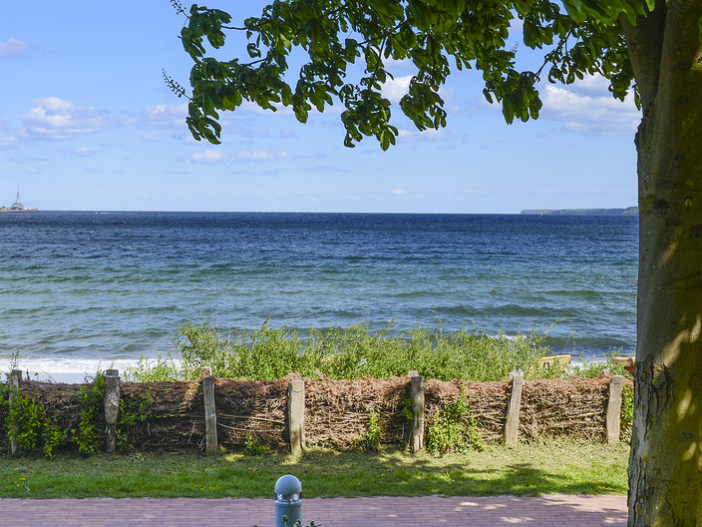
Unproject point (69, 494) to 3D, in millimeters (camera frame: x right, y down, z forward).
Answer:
(-3884, 3187, 10272)

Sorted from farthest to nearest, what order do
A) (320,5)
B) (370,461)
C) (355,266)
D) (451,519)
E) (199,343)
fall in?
1. (355,266)
2. (199,343)
3. (370,461)
4. (451,519)
5. (320,5)

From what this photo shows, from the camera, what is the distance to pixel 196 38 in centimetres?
526

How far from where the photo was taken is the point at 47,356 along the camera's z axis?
24.3 m

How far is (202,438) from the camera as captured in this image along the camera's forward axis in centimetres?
1231

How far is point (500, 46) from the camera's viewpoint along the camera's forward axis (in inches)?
273

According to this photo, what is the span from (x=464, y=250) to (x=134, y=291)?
38466 mm

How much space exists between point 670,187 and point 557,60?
11.2 ft

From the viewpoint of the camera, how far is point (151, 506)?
387 inches

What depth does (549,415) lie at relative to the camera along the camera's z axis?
1257 centimetres

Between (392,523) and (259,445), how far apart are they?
11.9ft

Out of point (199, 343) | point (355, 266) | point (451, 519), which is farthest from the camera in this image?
point (355, 266)

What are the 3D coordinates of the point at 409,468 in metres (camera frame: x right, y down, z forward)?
(0.92, 3.20, 11.46)

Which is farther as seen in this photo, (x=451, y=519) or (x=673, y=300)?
(x=451, y=519)

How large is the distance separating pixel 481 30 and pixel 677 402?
3.63 meters

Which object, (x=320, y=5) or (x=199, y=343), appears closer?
(x=320, y=5)

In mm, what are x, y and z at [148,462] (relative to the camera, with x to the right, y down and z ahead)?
(-3226, 3170, 11807)

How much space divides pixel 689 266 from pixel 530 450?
854cm

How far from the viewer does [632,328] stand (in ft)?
97.1

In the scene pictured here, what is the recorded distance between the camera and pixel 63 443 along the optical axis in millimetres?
12162

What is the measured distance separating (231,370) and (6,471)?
4.57 meters

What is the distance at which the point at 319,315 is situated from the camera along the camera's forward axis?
33.6 metres

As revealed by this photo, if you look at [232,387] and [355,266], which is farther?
[355,266]
